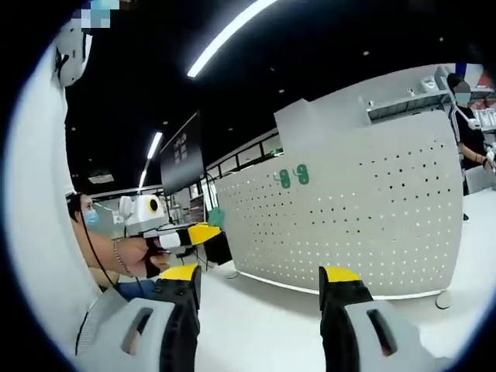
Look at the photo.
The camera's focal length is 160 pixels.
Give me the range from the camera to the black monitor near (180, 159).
34.1 inches
